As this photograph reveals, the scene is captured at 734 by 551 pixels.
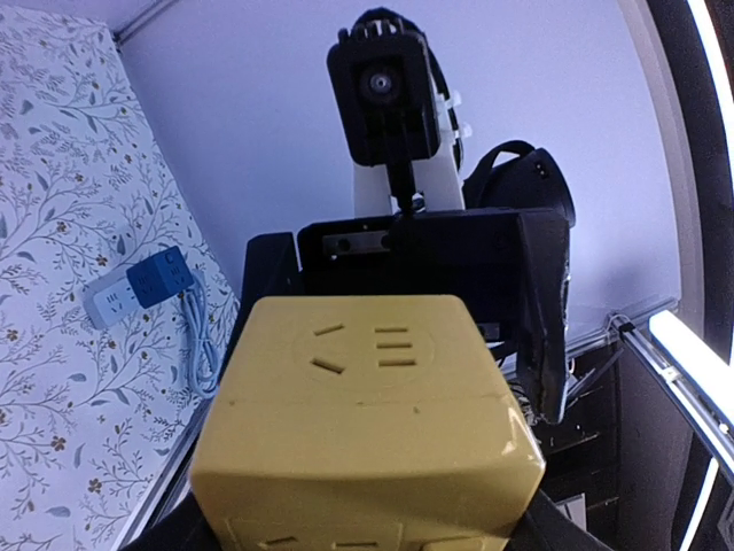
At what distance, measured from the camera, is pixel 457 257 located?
0.515 ft

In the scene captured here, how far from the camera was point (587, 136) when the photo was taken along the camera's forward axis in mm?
643

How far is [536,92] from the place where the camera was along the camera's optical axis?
0.628 m

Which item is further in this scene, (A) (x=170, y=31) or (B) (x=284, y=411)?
(A) (x=170, y=31)

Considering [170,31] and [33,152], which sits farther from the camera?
[170,31]

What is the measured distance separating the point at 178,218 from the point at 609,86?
0.859 m

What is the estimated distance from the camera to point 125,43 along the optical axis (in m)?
0.635

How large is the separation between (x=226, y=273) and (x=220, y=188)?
0.172 meters

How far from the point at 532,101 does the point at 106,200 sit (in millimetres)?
739

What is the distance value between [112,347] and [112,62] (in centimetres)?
53.1

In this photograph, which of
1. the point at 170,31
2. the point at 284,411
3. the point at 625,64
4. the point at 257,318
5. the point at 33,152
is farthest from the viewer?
the point at 170,31

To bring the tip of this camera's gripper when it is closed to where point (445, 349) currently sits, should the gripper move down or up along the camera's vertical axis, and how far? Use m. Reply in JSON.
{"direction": "up", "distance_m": 0.036}

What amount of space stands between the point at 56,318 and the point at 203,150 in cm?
46.7

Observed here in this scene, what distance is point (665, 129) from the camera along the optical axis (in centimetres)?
146.1

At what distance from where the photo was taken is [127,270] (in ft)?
1.498

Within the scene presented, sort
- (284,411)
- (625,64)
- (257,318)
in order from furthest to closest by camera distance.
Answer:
(625,64)
(257,318)
(284,411)

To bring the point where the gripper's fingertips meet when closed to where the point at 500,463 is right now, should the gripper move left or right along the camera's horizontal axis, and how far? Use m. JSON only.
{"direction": "right", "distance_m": 0.021}

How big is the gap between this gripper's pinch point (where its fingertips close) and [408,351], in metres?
0.040

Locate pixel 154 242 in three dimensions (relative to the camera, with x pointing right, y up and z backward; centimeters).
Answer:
(-33.7, 4.3, -56.9)

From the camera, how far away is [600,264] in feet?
2.389

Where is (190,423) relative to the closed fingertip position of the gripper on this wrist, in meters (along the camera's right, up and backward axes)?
(-0.252, -0.171, -0.411)

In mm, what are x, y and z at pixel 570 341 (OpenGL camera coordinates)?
(470, -164, -794)

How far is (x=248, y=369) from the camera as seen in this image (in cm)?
7.3

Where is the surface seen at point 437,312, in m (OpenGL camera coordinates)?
(0.018, -0.010, -0.092)

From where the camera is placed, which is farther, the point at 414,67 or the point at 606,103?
the point at 606,103

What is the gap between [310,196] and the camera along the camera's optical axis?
2.404ft
